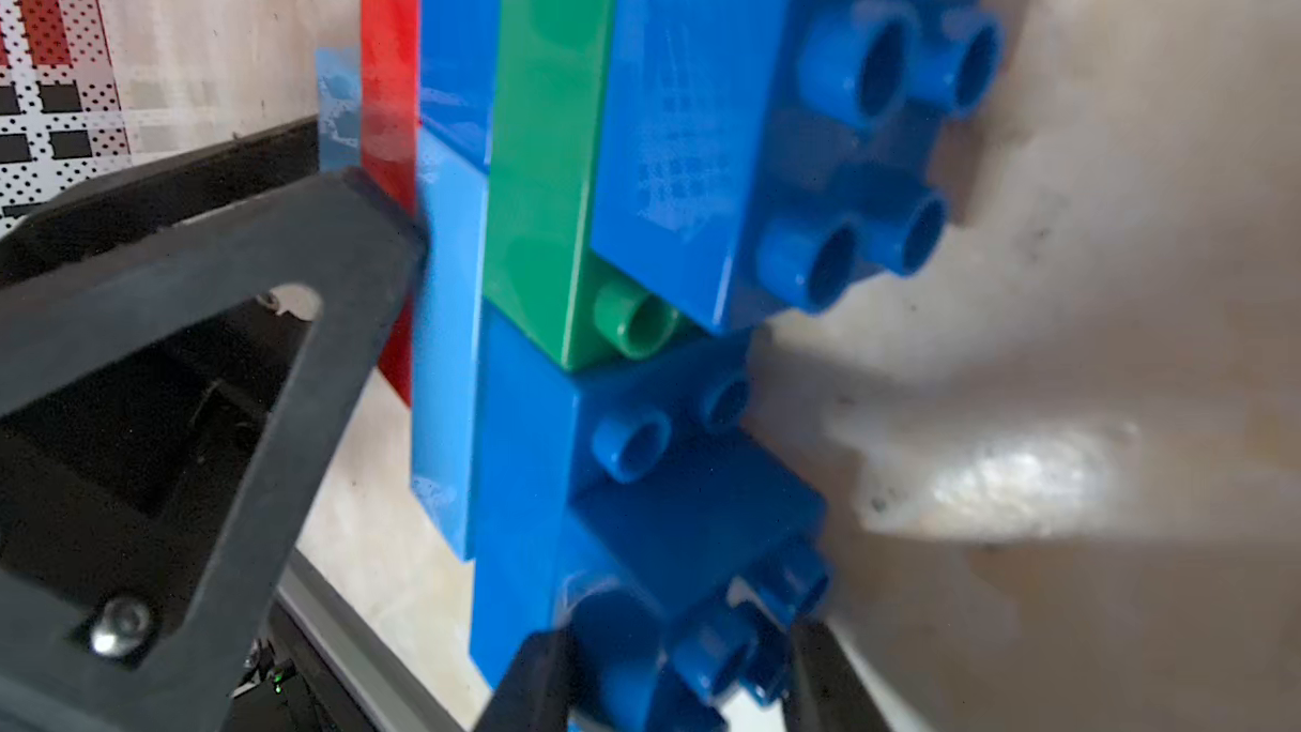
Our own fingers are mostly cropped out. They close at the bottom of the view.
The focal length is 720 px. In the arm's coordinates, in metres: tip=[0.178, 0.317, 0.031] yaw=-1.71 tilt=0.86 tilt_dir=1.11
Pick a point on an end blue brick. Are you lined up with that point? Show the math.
End blue brick: pixel (682, 534)
Spot straight below the gripper: (673, 687)
Error right in the image: about 0.002 m
Error up in the image: about 0.022 m
Image right, in the arm's axes = (cos(yaw), sin(yaw)) = (cos(-1.71), sin(-1.71)) = (-0.139, -0.990)
Image up, in the arm's axes = (-sin(yaw), cos(yaw)) = (0.990, -0.139)
Move = error right * image right + error up * image up = 0.002 * (-0.139, -0.990) + 0.022 * (0.990, -0.139) = (0.022, -0.005) m
Goal = tip + move = (0.178, 0.317) + (0.022, -0.005) = (0.200, 0.312) m
Length of the move = sqrt(0.022^2 + (-0.005)^2) = 0.023 m
Lined up (within 0.02 m)? 0.023 >= 0.02, so no
